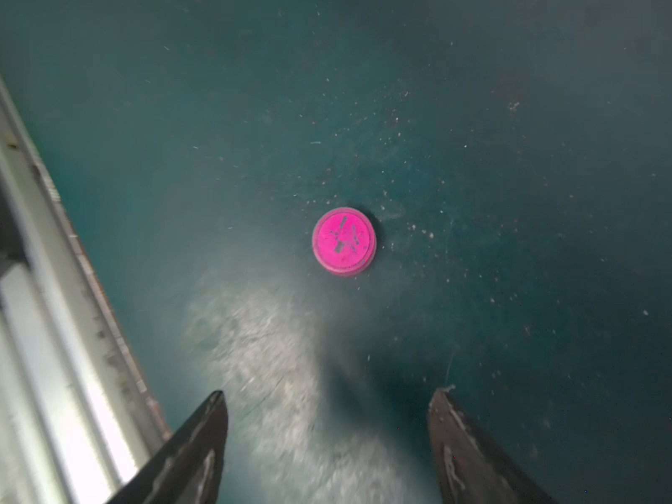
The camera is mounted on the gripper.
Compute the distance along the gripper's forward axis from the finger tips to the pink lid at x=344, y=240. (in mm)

approximately 72 millimeters

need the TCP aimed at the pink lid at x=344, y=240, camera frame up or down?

up

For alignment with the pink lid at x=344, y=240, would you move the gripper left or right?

right

